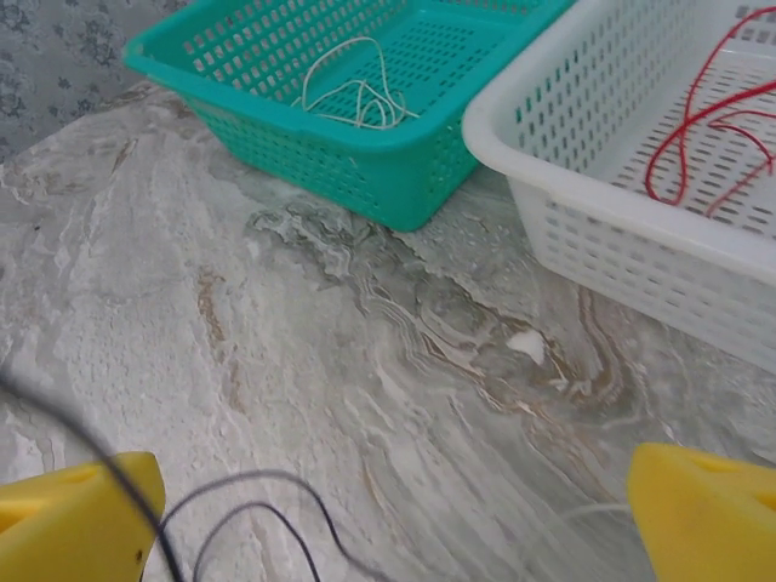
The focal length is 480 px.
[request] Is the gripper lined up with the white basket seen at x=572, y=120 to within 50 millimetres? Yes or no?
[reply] No
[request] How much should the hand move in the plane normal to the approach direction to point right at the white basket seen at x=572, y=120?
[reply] It's 11.0 centimetres right and 4.4 centimetres up.
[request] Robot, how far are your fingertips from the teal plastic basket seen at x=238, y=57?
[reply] Close to 39.7 centimetres.
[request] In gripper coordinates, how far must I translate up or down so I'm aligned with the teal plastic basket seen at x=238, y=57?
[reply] The gripper should go 8.1 centimetres up.
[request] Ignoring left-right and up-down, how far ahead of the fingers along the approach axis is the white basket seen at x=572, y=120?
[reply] Approx. 22.9 centimetres.
